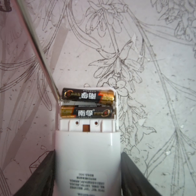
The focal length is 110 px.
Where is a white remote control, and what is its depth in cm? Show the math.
Position in the image: (88, 146)
Opposite edges: (55, 142), (120, 141)
Apparent span = sqrt((120 - 55)^2 + (142 - 141)^2) = 65 px
Physical span ≈ 5.2 cm
Distance = focal length * physical span / apparent span = 110 * 5.2 / 65 = 8.8 cm
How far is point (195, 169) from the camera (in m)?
0.089
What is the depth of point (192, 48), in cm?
9.8
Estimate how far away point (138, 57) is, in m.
0.104
